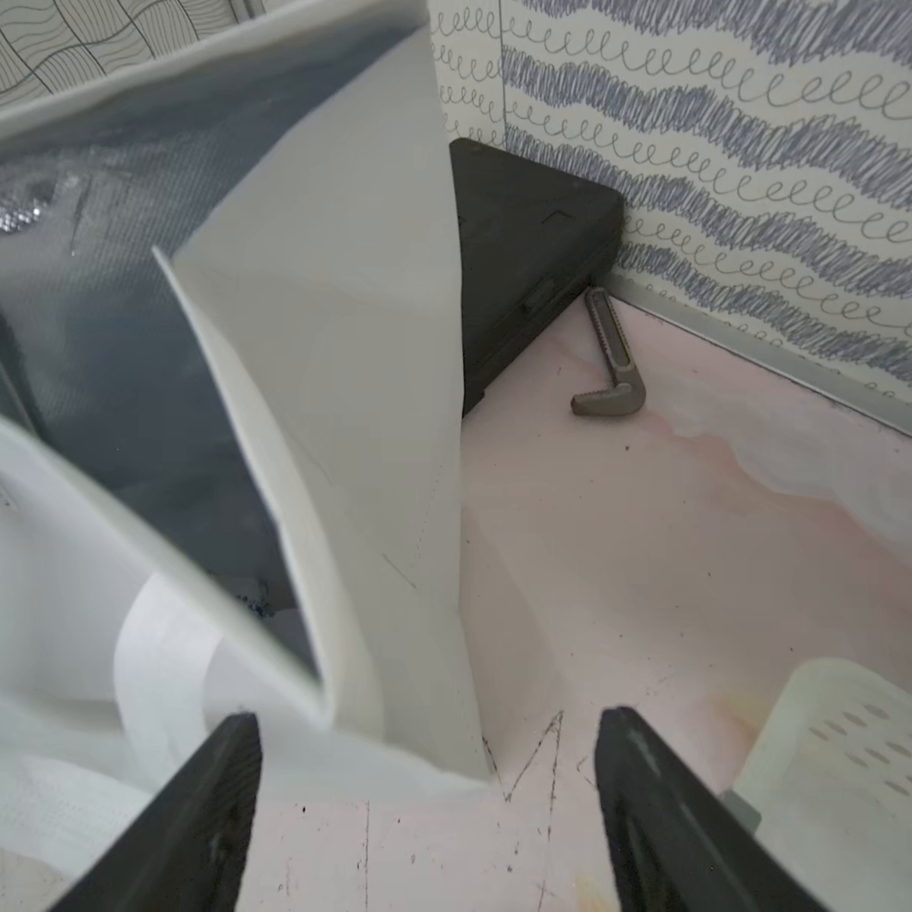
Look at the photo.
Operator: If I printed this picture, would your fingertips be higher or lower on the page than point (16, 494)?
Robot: lower
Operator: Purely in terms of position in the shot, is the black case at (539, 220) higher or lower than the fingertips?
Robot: higher
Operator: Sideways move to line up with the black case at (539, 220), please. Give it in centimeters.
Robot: right 8.6 centimeters
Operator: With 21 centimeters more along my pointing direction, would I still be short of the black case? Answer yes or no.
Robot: yes
